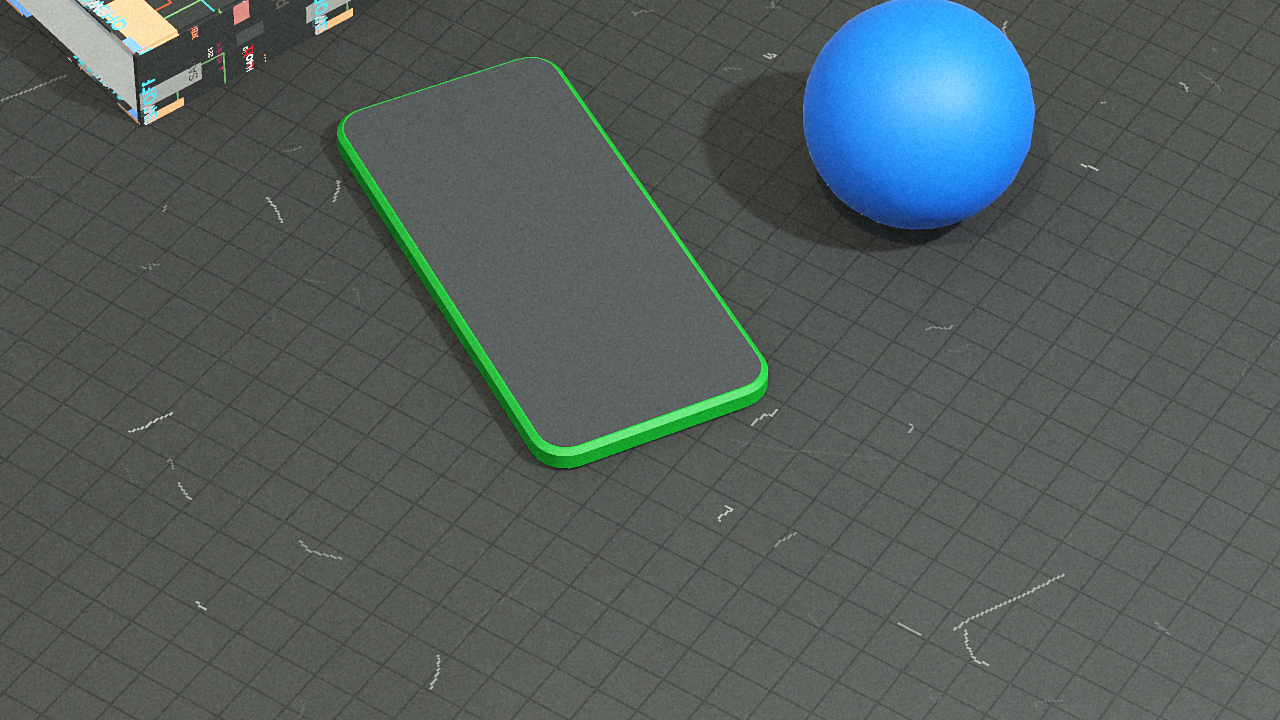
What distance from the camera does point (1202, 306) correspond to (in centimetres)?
120.4

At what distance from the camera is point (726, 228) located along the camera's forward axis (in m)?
1.220

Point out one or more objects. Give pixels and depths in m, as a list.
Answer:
- phone (551, 262): 1.197 m

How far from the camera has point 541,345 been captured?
1174mm

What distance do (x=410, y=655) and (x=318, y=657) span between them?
0.024 m

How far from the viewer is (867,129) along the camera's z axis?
117.8cm

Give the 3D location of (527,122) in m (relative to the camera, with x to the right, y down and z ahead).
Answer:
(-0.033, -0.070, 1.235)

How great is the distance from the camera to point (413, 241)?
120.1cm

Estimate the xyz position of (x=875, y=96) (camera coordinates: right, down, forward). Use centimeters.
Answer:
(6.6, -7.4, 117.6)

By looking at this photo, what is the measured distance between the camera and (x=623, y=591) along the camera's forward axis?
1.125 meters

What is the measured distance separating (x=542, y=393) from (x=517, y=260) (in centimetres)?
5.2

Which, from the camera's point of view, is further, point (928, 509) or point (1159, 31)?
point (1159, 31)

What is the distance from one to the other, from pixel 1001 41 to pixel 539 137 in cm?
14.0

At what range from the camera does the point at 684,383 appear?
116.6cm

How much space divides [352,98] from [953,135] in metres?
0.191

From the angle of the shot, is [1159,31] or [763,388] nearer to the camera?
[763,388]

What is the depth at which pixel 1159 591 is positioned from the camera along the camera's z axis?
113.1 cm
